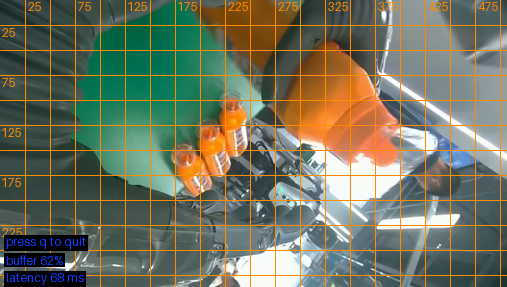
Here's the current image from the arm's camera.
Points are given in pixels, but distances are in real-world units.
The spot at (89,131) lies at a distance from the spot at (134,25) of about 18.8 cm.
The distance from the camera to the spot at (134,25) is 35.6 cm.
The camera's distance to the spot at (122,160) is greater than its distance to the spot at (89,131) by 9.7 cm.
